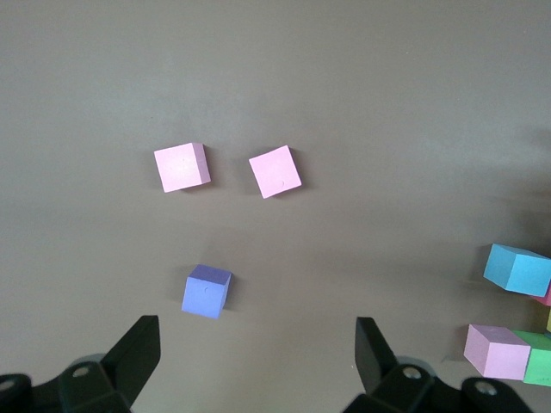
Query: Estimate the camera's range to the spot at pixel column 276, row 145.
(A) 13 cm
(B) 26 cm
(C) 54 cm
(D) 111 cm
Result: (C)
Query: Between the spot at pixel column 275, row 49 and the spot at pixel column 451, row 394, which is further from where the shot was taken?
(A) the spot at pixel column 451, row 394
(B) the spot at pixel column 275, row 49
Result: (B)
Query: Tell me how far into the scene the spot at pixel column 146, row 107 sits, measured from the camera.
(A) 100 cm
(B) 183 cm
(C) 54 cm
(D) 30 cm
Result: (C)
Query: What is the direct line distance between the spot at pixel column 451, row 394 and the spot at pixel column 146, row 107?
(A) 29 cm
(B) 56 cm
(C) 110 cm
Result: (B)
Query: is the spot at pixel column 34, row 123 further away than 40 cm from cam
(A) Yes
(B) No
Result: (A)
